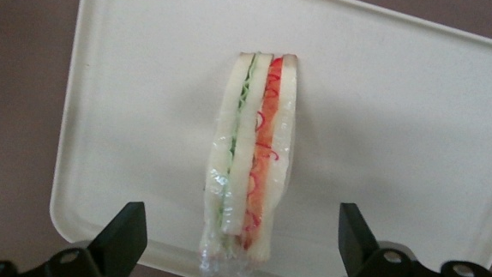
[request] Am I, at my fingertips, closer than 8.1 cm to the sandwich?
a: Yes
b: No
[reply] a
